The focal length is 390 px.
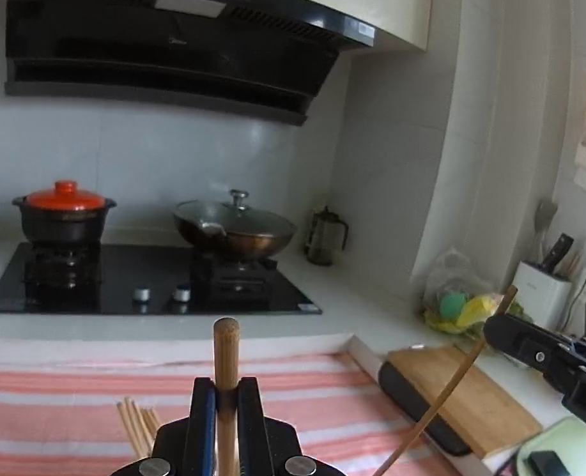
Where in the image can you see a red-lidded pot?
(65, 213)

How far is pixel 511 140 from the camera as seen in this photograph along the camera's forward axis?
37.90 inches

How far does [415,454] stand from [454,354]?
1.021 feet

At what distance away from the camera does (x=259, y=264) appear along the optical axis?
101.9cm

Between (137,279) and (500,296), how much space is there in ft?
2.973

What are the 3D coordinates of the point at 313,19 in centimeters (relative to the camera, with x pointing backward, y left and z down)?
(-84.2, -6.9, -52.2)

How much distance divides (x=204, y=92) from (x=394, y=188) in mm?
605

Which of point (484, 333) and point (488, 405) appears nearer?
point (484, 333)

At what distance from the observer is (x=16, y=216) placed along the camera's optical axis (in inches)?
37.94

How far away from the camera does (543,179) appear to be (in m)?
0.942

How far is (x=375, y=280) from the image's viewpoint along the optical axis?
1169 millimetres

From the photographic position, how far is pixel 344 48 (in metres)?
1.017

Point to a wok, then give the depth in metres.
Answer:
[234, 229], 0.884 metres

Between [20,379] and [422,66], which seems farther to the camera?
[422,66]

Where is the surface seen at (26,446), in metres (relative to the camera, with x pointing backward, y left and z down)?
(-0.392, 0.358, 0.282)

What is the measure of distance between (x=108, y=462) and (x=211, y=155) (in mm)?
963

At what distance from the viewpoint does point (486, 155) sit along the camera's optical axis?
103.6 centimetres

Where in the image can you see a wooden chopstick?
[226, 353]

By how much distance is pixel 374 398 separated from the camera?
740mm

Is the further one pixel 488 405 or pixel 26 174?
pixel 26 174
